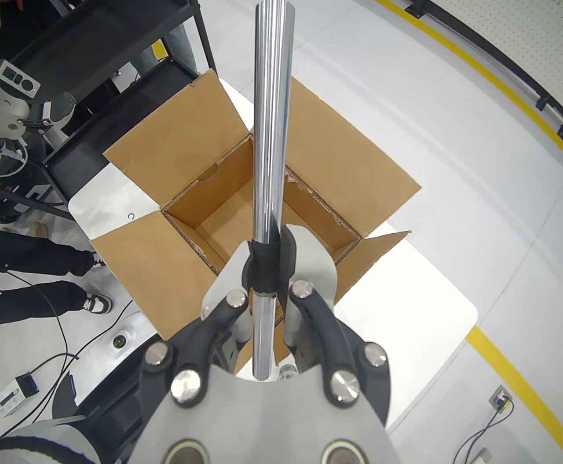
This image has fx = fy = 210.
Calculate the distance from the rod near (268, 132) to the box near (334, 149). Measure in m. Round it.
0.30 meters.
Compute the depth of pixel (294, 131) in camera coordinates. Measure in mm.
383 millimeters.
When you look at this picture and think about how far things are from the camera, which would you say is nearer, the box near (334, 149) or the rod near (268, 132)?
The rod.
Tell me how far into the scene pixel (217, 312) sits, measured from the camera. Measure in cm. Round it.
8 centimeters.
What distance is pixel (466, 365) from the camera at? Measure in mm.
1033 millimeters.
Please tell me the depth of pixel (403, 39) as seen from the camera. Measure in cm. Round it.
143 centimeters.
